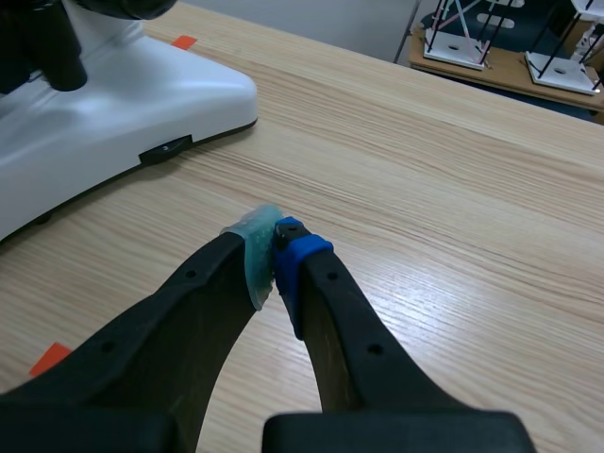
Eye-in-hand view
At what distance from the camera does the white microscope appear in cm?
24.6
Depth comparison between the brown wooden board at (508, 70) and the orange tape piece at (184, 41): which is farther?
brown wooden board
